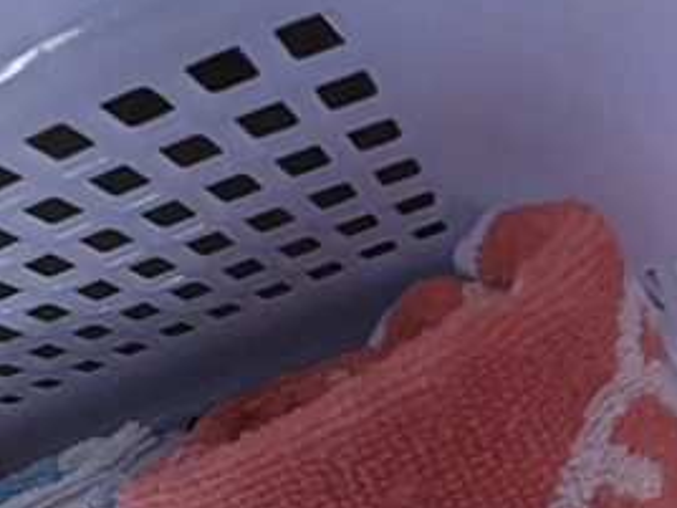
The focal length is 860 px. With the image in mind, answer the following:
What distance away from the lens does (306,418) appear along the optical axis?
3.55 inches

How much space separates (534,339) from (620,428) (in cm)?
1.5

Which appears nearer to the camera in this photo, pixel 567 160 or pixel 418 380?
pixel 418 380

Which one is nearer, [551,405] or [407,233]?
[551,405]

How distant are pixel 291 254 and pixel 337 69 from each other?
0.175 feet

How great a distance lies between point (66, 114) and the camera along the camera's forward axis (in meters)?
0.090

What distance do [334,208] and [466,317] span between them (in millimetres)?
45

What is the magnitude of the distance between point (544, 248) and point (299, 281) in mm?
68

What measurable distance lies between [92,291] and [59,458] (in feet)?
0.099

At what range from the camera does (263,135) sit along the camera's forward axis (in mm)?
107

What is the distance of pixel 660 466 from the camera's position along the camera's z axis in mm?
94

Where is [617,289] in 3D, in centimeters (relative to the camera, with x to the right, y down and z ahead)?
(3.2, 0.4, 9.6)

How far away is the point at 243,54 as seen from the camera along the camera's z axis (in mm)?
89

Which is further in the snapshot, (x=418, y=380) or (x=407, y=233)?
(x=407, y=233)

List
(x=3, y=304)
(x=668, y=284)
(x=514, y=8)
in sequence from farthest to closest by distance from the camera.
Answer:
(x=3, y=304), (x=668, y=284), (x=514, y=8)

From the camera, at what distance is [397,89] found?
0.339 ft

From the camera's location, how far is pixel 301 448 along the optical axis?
0.294 feet

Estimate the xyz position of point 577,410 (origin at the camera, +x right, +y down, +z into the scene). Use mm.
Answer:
(26, 17, 91)

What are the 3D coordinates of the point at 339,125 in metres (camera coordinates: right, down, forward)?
(0.000, -0.016, 0.109)

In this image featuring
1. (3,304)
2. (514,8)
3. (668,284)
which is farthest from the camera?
(3,304)

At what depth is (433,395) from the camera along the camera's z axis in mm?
89

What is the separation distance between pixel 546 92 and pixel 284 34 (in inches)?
1.32

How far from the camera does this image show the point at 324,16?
8.6cm
